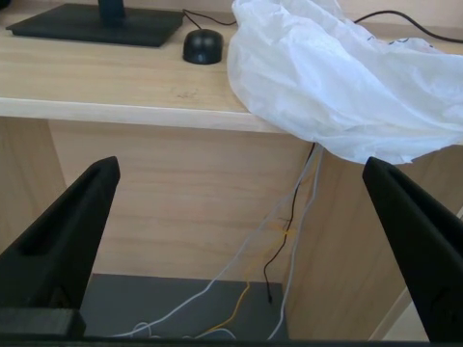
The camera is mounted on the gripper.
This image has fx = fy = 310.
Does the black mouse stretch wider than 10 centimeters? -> No.
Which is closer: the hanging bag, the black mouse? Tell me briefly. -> The hanging bag, I think.
